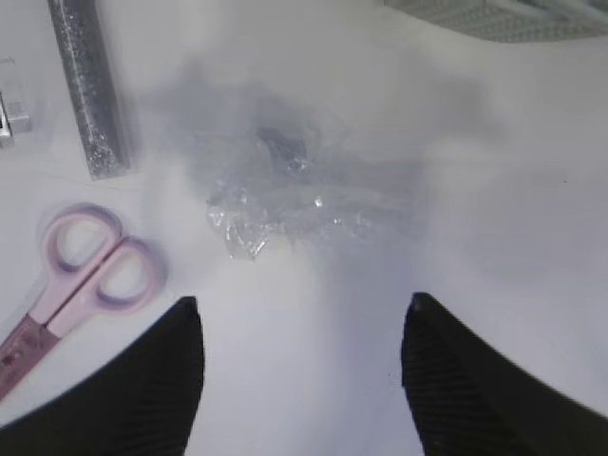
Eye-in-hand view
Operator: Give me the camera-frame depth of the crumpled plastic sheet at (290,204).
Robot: The camera is separated from the crumpled plastic sheet at (290,204) by 215 mm.
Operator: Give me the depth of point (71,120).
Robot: The camera is separated from point (71,120) by 202 mm.
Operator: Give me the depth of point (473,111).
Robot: The camera is separated from point (473,111) by 217 mm.
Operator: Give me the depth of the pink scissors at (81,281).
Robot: The camera is separated from the pink scissors at (81,281) by 207 mm.
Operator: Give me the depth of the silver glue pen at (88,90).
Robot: The camera is separated from the silver glue pen at (88,90) by 191 mm.
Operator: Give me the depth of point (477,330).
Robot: The camera is separated from point (477,330) by 233 mm.
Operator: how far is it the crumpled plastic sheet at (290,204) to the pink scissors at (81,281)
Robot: The estimated distance from the pink scissors at (81,281) to the crumpled plastic sheet at (290,204) is 98 mm.
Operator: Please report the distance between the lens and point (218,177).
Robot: Point (218,177) appears at a camera distance of 211 mm.
